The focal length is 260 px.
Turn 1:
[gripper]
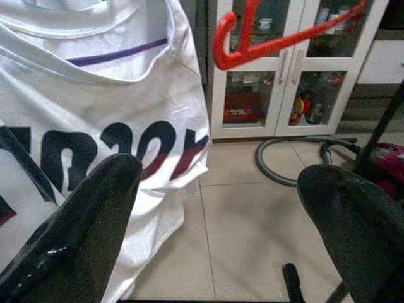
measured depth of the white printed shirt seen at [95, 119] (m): 0.29
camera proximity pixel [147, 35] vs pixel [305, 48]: pixel [147, 35]
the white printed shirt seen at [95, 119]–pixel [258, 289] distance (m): 0.70
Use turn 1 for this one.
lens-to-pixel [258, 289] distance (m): 0.76
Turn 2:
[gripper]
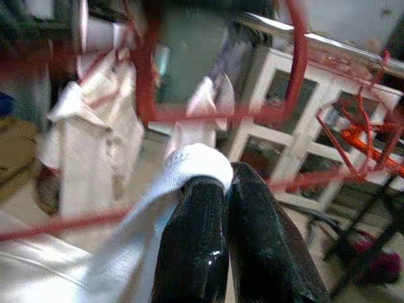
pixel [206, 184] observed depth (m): 0.07
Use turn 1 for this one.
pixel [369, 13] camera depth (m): 0.99
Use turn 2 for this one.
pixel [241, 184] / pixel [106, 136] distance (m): 0.45
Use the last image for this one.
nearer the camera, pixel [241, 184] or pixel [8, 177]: pixel [241, 184]
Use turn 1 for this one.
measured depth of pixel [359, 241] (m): 0.07
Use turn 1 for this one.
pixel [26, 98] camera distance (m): 0.23
